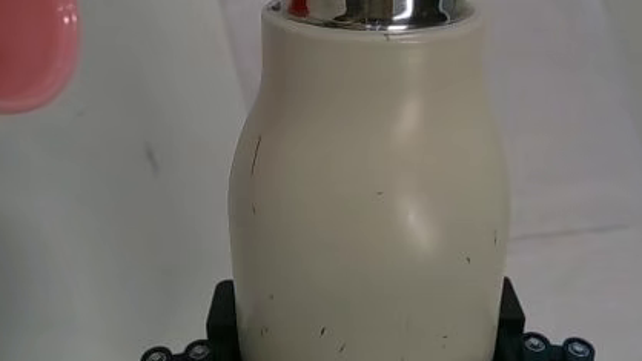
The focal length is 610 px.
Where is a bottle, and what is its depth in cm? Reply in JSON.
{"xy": [370, 191], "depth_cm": 12.3}
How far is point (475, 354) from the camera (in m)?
0.144
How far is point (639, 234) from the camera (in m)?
0.489
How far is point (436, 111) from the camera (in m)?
0.124
